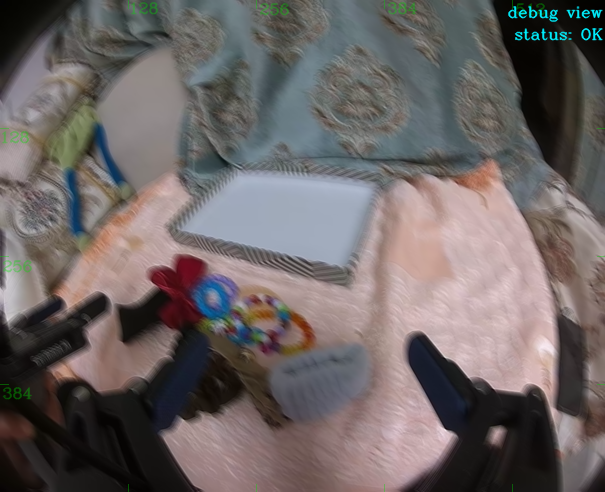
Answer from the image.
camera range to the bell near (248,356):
21.8 centimeters
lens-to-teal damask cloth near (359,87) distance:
36.6 centimeters
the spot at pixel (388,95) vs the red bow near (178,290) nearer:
The red bow near (178,290)
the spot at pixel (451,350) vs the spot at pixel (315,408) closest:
The spot at pixel (315,408)
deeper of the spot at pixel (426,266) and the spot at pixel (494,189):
The spot at pixel (494,189)
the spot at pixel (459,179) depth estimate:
38.1 centimeters
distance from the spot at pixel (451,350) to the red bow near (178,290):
32.4 centimeters
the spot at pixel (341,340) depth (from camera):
22.7 centimeters
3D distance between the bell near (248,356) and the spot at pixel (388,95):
51.7 centimeters
